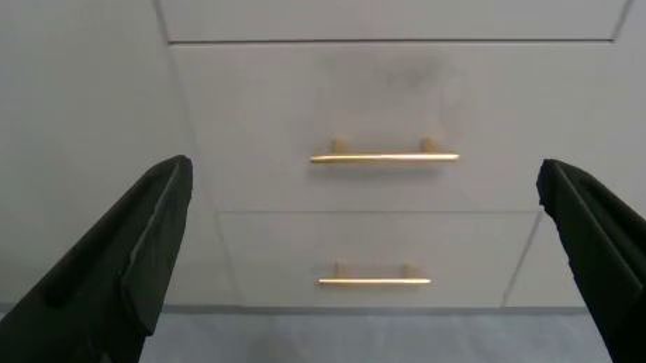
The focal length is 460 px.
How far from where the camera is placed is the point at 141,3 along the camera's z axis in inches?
15.02

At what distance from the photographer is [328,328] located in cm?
73.4

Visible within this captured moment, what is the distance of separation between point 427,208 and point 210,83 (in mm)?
296

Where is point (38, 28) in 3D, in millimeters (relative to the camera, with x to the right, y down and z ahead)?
(-244, -131, 398)

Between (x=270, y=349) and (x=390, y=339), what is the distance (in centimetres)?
18.7

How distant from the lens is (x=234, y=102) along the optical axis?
454mm

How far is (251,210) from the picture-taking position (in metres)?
0.573

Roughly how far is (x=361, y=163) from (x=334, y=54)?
0.130 metres

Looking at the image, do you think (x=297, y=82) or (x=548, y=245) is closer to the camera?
(x=297, y=82)

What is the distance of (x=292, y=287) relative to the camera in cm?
71.3

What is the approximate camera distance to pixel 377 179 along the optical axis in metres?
0.530

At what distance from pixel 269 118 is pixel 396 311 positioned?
432 millimetres

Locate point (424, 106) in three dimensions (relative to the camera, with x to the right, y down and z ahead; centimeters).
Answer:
(10.0, -7.5, 45.3)

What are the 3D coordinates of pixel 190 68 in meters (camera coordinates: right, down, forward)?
(-0.122, -0.105, 0.427)

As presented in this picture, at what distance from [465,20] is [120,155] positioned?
1.243 ft

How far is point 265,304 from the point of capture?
2.473ft

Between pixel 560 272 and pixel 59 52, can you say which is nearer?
pixel 59 52

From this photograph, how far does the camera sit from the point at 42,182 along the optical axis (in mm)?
550

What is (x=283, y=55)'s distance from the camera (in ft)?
1.362

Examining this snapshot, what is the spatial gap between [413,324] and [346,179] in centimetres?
32.9
